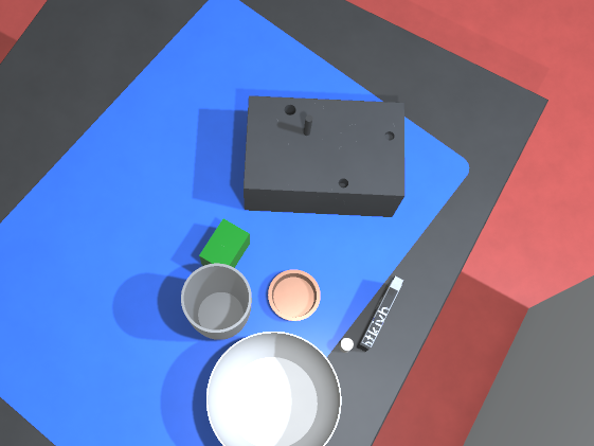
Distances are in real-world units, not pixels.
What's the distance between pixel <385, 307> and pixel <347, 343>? 6 cm
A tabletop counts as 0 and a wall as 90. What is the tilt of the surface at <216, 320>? 0°
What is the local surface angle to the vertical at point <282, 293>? 90°
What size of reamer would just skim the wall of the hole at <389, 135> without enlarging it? 1 cm
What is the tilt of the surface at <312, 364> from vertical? 24°
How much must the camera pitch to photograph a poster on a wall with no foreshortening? 72°
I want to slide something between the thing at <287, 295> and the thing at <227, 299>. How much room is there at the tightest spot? 3 cm
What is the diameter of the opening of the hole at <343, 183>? 1 cm
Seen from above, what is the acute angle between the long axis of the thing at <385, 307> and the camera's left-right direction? 63°
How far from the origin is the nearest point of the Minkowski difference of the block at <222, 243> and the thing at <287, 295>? 5 cm
